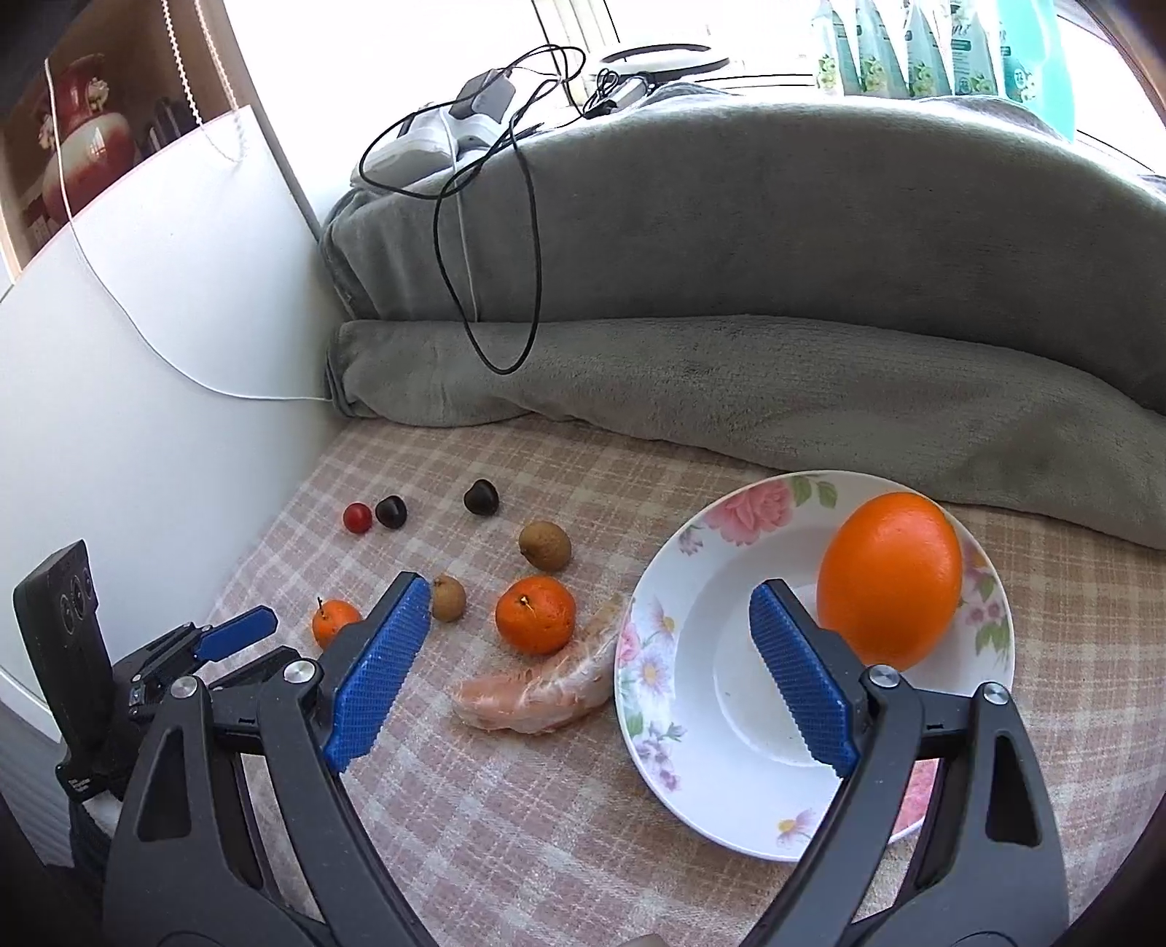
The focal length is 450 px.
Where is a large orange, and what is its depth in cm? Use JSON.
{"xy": [536, 610], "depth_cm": 20.4}
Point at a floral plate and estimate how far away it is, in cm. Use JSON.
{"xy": [710, 734], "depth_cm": 15.5}
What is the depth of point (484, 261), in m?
0.316
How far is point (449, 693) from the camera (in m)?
0.216
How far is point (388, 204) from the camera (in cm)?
31.7
